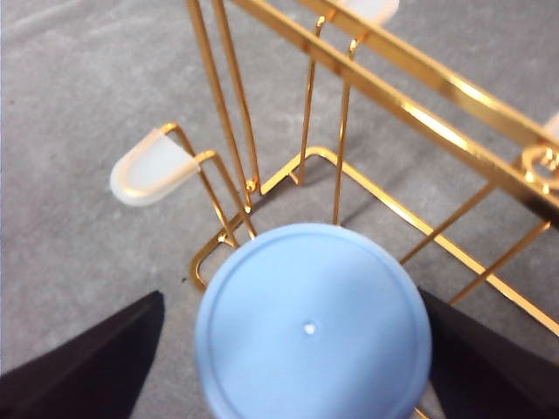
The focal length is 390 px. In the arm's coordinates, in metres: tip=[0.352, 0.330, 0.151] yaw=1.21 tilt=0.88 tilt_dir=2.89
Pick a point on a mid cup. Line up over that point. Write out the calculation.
Mid cup: pixel (313, 323)
Going straight down, the gripper lands at: (289, 302)
Gap right in the image ≈ 0.008 m
Gap up in the image ≈ -0.012 m
Image right, in the arm's axes = (cos(yaw), sin(yaw)) = (cos(1.21), sin(1.21)) = (0.353, 0.936)
Image up, in the arm's axes = (-sin(yaw), cos(yaw)) = (-0.936, 0.353)
Move = gap right × image right + gap up × image up = 0.008 × (0.353, 0.936) + (-0.012) × (-0.936, 0.353) = (0.014, 0.003) m
Goal = tip + move = (0.352, 0.330) + (0.014, 0.003) = (0.366, 0.333) m
Length of the move = √(0.014² + 0.003²) = 0.014 m
Lined up before the move (within 0.02 m)? 0.014 < 0.02, so yes
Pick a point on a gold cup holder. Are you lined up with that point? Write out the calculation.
Gold cup holder: pixel (414, 109)
Going straight down, the gripper lands at: (289, 302)
Gap right in the image ≈ 0.033 m
Gap up in the image ≈ 0.029 m
Image right, in the arm's axes = (cos(yaw), sin(yaw)) = (cos(1.21), sin(1.21)) = (0.353, 0.936)
Image up, in the arm's axes = (-sin(yaw), cos(yaw)) = (-0.936, 0.353)
Move = gap right × image right + gap up × image up = 0.033 × (0.353, 0.936) + 0.029 × (-0.936, 0.353) = (-0.015, 0.041) m
Goal = tip + move = (0.352, 0.330) + (-0.015, 0.041) = (0.337, 0.371) m
Length of the move = √((-0.015)² + 0.041²) = 0.044 m
Lined up (within 0.02 m)? 0.044 ≥ 0.02, so no
